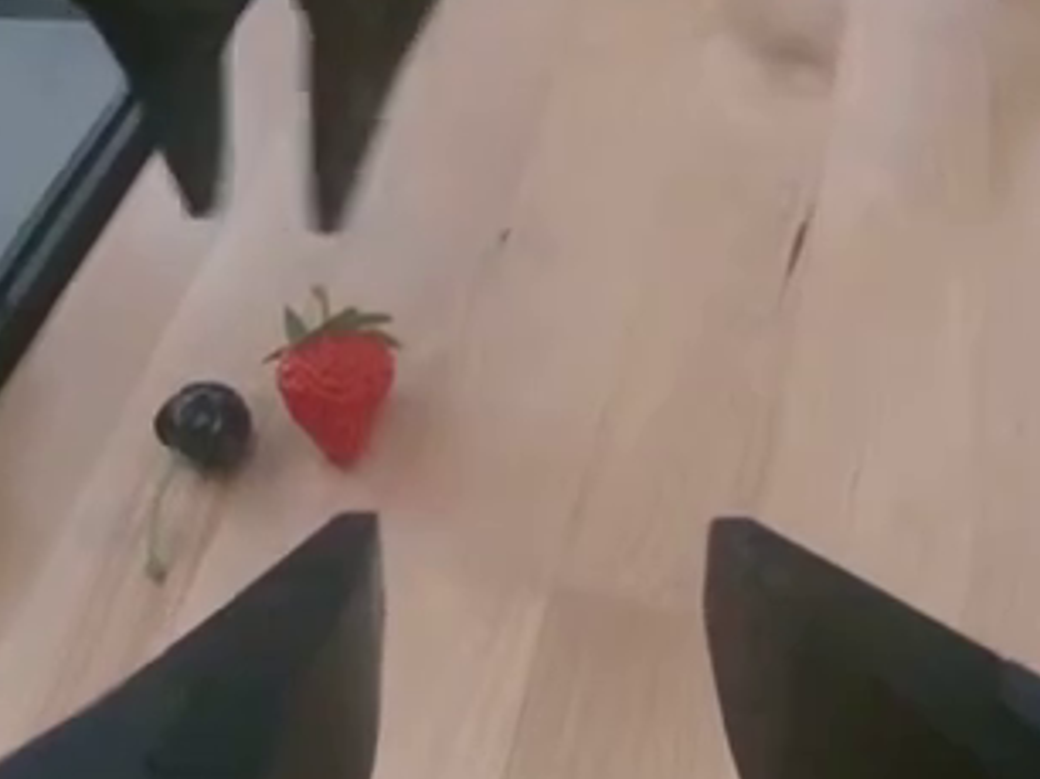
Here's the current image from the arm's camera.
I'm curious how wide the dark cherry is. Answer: 0.025 metres
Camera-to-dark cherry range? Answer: Around 0.302 metres.
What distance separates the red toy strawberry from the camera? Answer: 0.294 metres or so.
